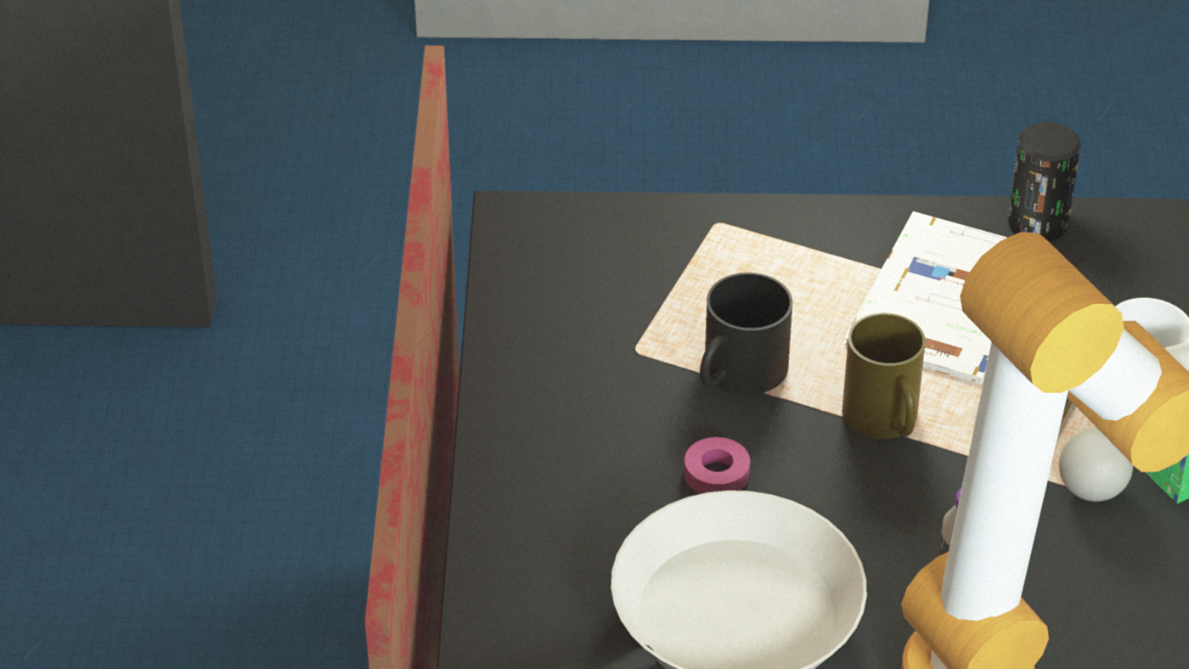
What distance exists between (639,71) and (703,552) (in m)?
1.675

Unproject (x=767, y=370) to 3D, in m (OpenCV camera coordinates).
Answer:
(0.177, 0.037, 2.828)

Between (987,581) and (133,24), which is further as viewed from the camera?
(133,24)

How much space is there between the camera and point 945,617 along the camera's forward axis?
247.2cm

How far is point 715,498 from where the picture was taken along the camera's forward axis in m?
2.684

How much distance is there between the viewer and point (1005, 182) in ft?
13.276

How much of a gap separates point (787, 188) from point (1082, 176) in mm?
434

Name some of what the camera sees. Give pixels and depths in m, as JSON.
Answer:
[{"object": "ball", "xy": [1093, 466], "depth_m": 2.687}, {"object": "pan", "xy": [736, 585], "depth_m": 2.652}]

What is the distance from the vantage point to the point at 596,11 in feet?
13.974

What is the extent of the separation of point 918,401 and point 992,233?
0.985 feet

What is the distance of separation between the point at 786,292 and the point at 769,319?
0.202 feet

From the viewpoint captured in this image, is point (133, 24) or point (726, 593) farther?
point (133, 24)

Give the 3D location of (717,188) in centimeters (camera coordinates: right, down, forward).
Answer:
(17.9, -21.3, 403.7)

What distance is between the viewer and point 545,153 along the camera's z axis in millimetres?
4097

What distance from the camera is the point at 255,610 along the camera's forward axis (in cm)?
344.4

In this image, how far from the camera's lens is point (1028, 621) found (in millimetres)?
2452

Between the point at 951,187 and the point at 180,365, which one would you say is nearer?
the point at 180,365

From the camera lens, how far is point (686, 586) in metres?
2.651
